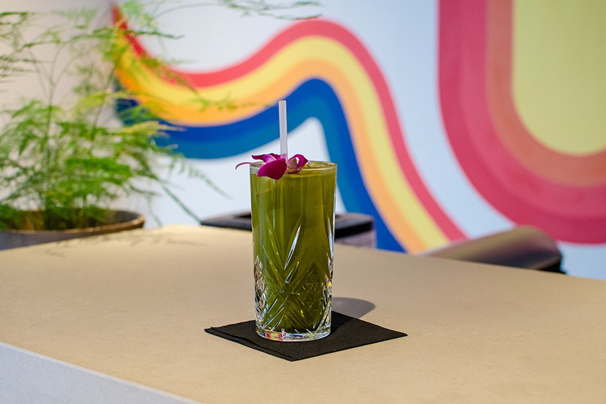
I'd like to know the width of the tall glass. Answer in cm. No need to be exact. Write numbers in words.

Seven centimetres

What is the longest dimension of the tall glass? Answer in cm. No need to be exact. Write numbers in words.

Fifteen centimetres

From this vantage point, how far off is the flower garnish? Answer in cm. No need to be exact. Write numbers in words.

Ninety-six centimetres

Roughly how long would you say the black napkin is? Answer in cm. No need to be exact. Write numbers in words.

Seventeen centimetres

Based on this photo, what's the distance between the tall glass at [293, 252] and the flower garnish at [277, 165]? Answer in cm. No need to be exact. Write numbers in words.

Eight centimetres

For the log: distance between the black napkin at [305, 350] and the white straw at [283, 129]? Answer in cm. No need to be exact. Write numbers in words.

Nineteen centimetres

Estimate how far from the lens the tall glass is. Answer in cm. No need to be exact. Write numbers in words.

Ninety-eight centimetres

